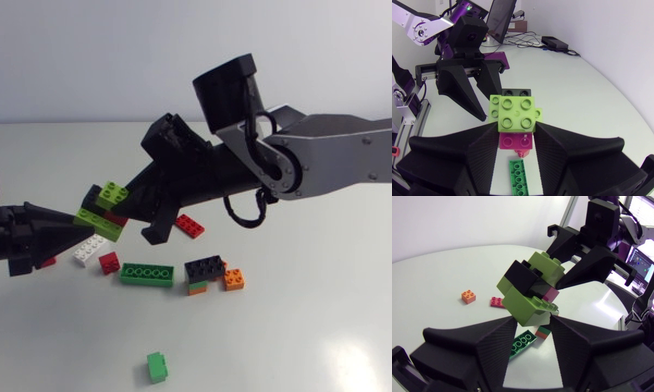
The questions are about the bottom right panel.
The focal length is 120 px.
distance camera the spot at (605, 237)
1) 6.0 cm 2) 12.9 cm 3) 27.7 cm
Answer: 2
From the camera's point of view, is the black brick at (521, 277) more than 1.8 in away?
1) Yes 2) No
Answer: 1
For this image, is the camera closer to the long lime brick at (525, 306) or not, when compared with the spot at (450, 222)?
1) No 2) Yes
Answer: 2
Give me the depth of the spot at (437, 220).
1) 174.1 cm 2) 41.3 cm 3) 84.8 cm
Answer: 2
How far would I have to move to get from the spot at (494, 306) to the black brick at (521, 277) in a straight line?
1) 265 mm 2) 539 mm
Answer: 1
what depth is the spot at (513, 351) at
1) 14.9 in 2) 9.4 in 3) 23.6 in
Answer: 2
